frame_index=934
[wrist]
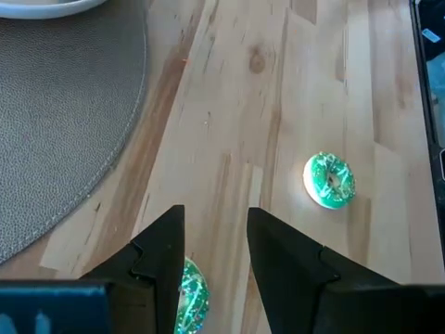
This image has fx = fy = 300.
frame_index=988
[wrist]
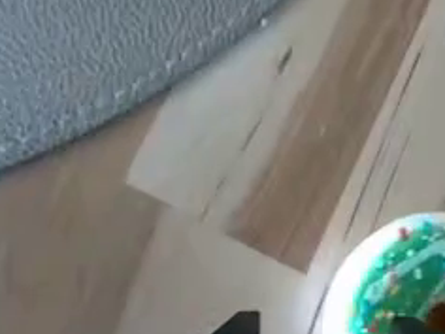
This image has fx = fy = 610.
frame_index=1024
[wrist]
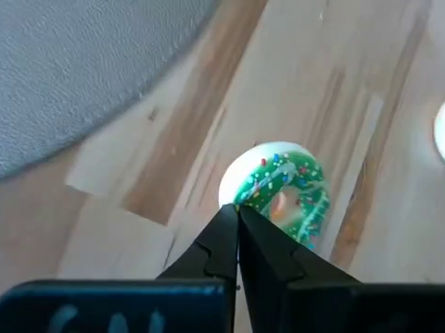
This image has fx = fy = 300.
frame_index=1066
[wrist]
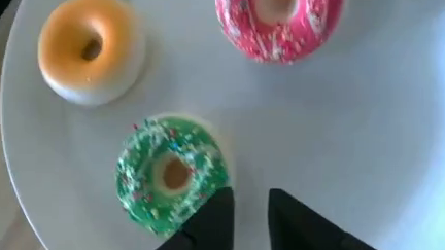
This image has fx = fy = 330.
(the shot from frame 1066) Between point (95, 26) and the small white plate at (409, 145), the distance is 137 millimetres.
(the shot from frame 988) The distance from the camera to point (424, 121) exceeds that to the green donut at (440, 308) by 24 millimetres.
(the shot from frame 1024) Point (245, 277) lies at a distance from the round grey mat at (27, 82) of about 104 millimetres.
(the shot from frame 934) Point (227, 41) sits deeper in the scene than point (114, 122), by 84 millimetres.
